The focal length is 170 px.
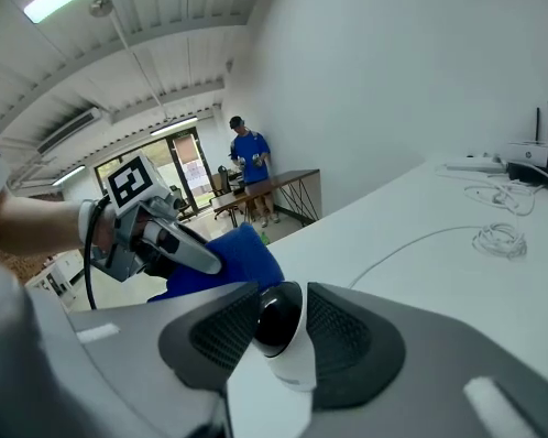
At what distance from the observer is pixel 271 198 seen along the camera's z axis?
100.97 inches

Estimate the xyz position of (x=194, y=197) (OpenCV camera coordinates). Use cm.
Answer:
(-223.9, -57.1, 442.0)

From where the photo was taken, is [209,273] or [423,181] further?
[423,181]

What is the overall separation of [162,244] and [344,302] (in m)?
0.199

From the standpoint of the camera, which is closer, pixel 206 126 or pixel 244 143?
pixel 244 143

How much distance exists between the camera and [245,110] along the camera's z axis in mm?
2320

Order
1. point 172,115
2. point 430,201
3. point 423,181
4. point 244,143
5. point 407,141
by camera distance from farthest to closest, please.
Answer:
point 172,115 → point 244,143 → point 407,141 → point 423,181 → point 430,201

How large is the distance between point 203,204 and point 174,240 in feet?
15.603

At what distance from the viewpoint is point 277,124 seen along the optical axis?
1705mm

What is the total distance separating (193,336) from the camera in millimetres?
59

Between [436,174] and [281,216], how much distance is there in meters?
2.280

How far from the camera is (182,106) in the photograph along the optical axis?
307.7 centimetres

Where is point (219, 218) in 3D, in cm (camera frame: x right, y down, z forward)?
(-122.8, -0.3, 367.9)

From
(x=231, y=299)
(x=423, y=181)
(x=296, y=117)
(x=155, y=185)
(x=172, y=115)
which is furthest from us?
(x=172, y=115)

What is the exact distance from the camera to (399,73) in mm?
484

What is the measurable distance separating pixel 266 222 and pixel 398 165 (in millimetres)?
1993

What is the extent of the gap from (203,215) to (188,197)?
0.640 m

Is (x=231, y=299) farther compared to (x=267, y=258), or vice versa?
(x=267, y=258)

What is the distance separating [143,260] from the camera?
190 mm

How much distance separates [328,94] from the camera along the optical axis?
0.939 metres

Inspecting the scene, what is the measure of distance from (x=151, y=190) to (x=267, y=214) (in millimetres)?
2519

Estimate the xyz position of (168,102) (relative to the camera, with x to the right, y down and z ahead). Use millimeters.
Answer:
(-2094, -2185, 2503)

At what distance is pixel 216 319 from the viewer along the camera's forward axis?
0.240ft
